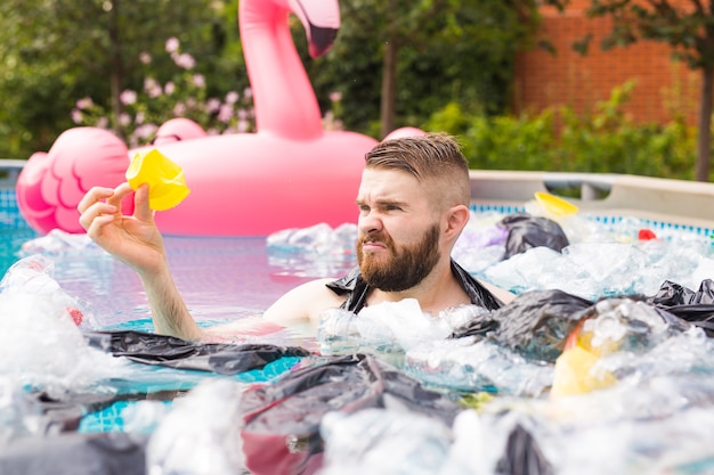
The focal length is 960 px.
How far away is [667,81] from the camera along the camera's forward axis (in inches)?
451

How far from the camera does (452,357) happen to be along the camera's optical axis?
222 cm

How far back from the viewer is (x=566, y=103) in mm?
11852

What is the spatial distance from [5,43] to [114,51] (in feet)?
3.38

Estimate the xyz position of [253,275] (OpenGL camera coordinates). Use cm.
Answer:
(-49, -18, -460)

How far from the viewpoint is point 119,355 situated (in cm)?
227

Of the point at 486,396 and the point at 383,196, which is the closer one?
the point at 486,396

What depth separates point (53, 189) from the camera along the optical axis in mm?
5215

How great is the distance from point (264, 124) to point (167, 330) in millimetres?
3428

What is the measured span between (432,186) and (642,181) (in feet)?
11.3

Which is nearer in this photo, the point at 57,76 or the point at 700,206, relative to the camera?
the point at 700,206

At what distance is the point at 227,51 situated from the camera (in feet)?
39.2

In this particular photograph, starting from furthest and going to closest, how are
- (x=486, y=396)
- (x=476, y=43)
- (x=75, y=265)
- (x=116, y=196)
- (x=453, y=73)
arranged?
(x=453, y=73) > (x=476, y=43) > (x=75, y=265) > (x=116, y=196) > (x=486, y=396)

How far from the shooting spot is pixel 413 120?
1156cm

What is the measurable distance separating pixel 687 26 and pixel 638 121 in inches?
187

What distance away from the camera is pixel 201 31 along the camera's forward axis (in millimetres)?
10328

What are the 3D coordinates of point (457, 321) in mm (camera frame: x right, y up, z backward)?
(277, -232, -2645)

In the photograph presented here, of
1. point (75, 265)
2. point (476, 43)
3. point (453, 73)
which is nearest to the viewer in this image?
point (75, 265)

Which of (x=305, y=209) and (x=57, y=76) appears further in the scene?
(x=57, y=76)

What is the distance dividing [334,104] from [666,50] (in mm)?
3930

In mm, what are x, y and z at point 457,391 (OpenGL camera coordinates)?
(218, -333, -2080)

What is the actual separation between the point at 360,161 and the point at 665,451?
174 inches

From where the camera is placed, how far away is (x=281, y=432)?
1759 mm
